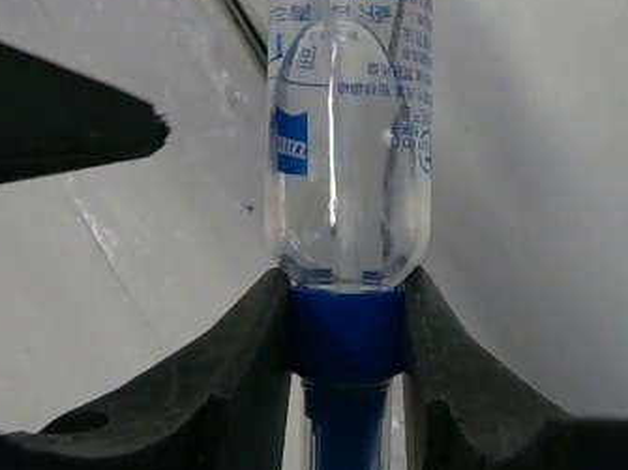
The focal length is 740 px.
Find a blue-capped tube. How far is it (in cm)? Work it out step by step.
Pixel: (349, 8)
Edge pixels: (271, 151), (430, 153)
Size in the image = sqrt((430 - 271)**2 + (153 - 151)**2) = 159 px
Physical size ~ 2.9 cm
Depth = focal length * physical size / size in the image = 740 * 2.9 / 159 = 13.5 cm
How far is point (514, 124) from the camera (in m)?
0.341
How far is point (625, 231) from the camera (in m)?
0.337
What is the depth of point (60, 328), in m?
0.446
